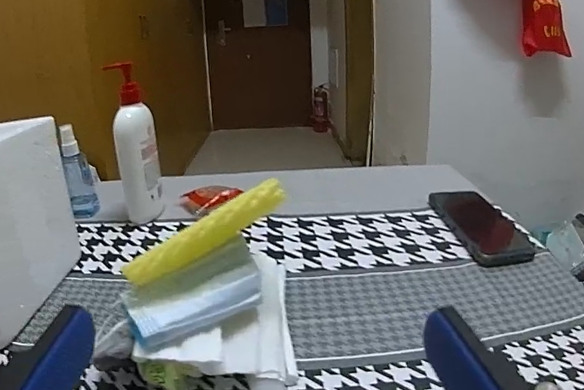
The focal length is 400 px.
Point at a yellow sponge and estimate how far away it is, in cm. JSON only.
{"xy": [238, 213], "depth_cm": 24.3}
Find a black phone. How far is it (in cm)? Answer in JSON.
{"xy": [492, 240], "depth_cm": 36.8}
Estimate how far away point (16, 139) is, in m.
0.297
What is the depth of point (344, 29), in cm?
270.3
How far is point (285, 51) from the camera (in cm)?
376.0
